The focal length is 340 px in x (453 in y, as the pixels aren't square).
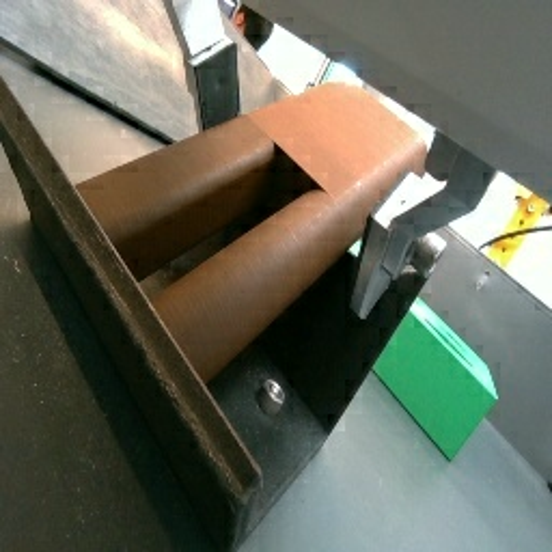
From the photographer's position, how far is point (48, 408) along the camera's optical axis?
0.083 meters

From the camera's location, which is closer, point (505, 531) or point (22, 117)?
point (22, 117)

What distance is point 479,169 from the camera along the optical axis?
8.4 cm

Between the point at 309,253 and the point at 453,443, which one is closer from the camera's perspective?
the point at 309,253

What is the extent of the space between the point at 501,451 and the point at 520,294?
0.185 metres

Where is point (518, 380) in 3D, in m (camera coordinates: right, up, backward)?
(0.345, -0.109, -0.462)

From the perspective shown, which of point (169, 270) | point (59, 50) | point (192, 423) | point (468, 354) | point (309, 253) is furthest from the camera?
point (468, 354)

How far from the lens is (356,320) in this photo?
143 millimetres

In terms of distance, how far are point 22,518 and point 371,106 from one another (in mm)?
181

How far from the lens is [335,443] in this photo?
163mm

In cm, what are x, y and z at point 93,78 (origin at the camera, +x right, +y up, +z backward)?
(-15.5, 13.0, -29.3)

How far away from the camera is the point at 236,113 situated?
155mm

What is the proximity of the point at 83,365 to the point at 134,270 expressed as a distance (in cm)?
2.7

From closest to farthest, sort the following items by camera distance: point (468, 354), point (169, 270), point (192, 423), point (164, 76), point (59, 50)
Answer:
point (192, 423)
point (169, 270)
point (59, 50)
point (468, 354)
point (164, 76)

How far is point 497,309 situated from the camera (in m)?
0.487

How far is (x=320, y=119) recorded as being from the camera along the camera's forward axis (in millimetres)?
158

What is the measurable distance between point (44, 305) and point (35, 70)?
229 millimetres

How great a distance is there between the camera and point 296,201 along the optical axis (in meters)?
0.127

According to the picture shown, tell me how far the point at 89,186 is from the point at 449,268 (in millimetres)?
534

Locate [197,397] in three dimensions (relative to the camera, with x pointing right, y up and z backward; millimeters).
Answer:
(-13, -17, -62)

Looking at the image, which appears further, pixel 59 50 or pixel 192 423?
pixel 59 50

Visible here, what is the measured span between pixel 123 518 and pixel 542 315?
1.868ft

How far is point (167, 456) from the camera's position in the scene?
8.7cm
